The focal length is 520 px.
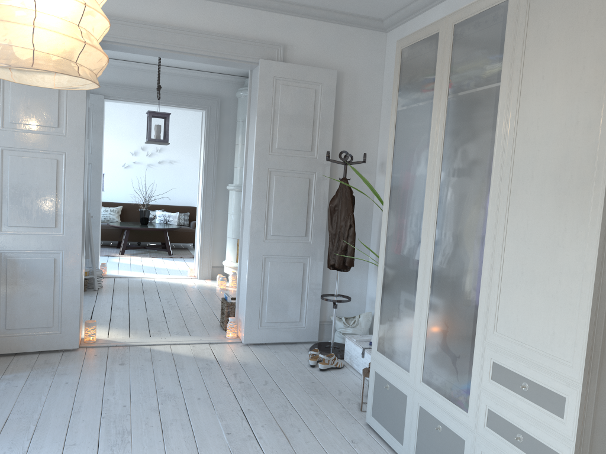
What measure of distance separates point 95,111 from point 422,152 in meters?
4.11

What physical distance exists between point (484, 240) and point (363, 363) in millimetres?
1425

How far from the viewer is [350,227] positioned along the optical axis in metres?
4.13

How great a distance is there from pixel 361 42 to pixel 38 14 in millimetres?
3561

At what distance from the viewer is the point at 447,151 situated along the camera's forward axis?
4.83 m

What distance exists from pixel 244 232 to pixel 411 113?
2.28 m

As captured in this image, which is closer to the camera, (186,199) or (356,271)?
(356,271)

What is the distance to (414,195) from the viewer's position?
5128 mm

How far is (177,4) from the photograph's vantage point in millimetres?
4015

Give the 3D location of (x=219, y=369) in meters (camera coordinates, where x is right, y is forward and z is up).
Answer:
(-0.60, 3.79, -0.96)

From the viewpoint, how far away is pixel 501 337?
2.00 meters

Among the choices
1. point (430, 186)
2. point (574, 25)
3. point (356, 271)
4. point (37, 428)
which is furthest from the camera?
point (356, 271)

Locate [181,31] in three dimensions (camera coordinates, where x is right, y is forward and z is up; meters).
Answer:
(-0.92, 4.01, 1.57)

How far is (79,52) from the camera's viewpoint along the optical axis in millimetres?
1411

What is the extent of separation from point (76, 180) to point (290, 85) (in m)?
1.82

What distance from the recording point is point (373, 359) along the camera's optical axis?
2.99m

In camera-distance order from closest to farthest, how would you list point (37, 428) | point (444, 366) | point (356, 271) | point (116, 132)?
point (37, 428)
point (444, 366)
point (356, 271)
point (116, 132)

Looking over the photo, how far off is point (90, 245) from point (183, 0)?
3256 millimetres

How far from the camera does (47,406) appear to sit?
300 cm

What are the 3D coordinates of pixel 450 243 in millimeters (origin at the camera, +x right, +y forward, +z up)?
(1253, 4452, -61)

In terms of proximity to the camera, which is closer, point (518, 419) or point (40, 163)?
point (518, 419)

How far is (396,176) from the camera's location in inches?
218
